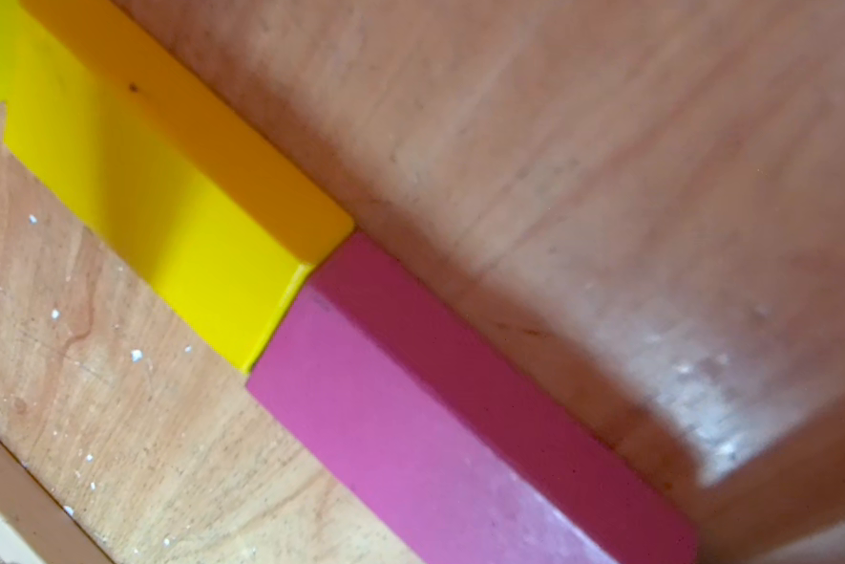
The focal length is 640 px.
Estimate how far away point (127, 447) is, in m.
0.17
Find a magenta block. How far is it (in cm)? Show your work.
Pixel: (488, 478)
Opposite edges: (406, 544), (547, 395)
Size in the image = sqrt((547 - 406)^2 + (544 - 395)^2) = 205 px
Actual size ≈ 3.0 cm
Depth = focal length * actual size / size in the image = 640 * 3.0 / 205 = 9.4 cm
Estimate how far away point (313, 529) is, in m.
0.14
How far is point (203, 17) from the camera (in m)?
0.10
